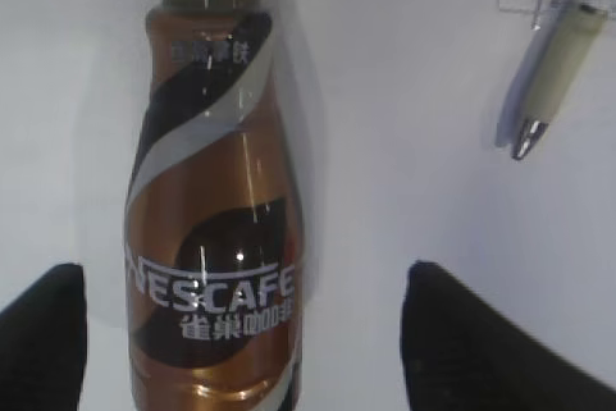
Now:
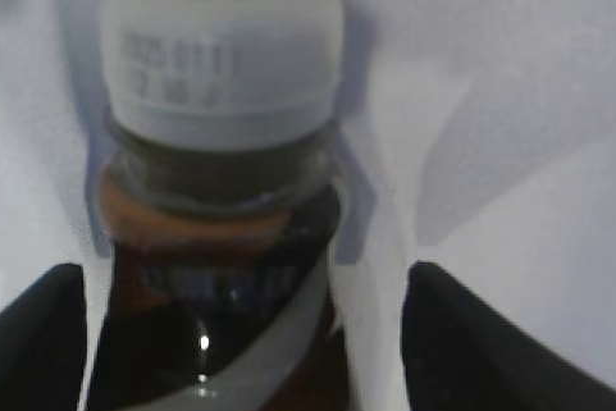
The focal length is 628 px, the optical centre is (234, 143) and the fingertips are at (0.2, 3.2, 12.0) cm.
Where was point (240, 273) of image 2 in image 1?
[220, 43]
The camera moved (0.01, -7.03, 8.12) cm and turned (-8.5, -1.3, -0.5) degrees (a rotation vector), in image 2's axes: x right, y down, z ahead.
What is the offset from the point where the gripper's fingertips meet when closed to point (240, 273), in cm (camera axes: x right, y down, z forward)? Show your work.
Same point in image 1: (220, 43)
Lens distortion: small
Corrected for the turn = (220, 43) rotated by (8.5, 1.3, 0.5) degrees = (235, -56)
Disparity in y = -56 - 273 = -329 px
Pixels from centre = -56 - 143 = -199 px
Depth = (focal length * move down - pixels from centre * move ahead) / disparity = (628 * (-7.03) - (-199) * 8.12) / (-329) = (-4414.84 - (-1615.88)) / (-329) = -2798.96 / (-329) = 8.5 cm
Right of the camera = (x - centre x) * depth / focal length = (240 - 234) * 8.5 / 628 = 0.1 cm
Down from the camera = (y - centre y) * depth / focal length = (273 - 143) * 8.5 / 628 = 1.8 cm
From the fingertips = (right, down, depth) - fingertips = (0.1, 1.8, 8.5) - (0.2, 3.2, 12.0) = (-0.1, -1.4, -3.5) cm
Would the fingertips close on that exact spot? no
